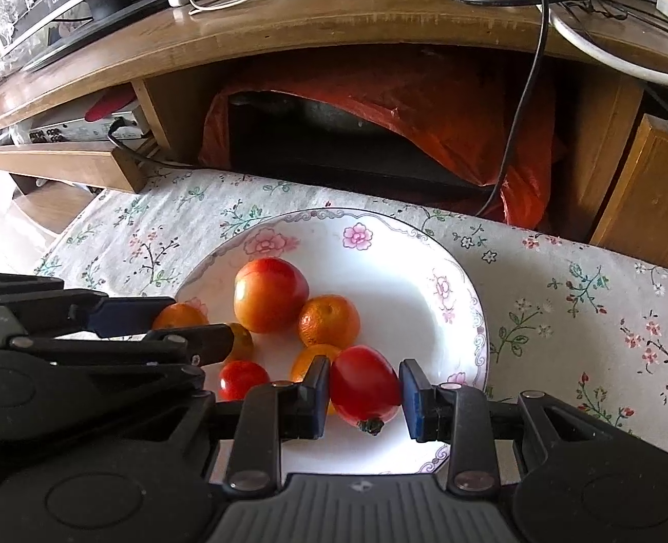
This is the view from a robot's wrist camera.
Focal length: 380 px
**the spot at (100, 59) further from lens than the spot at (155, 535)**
Yes.

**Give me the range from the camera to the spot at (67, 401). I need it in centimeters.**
7.2 centimetres or so.

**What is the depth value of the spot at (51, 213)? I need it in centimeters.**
It's roughly 64.3 centimetres from the lens.

